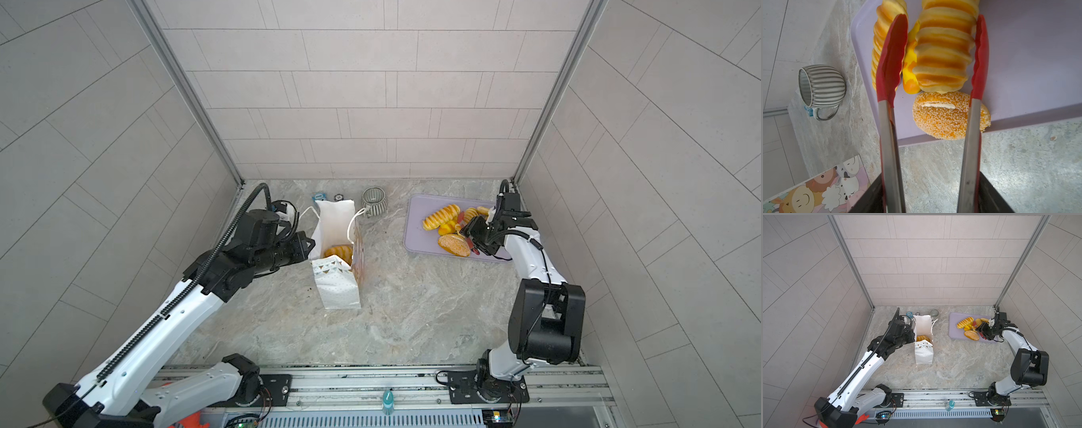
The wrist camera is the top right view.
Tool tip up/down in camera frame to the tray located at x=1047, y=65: up
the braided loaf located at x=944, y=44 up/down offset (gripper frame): 2.9 inches up
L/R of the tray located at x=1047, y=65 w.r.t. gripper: right
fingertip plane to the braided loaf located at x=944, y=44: 3.3 inches
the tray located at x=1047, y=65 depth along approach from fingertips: 3.2 inches
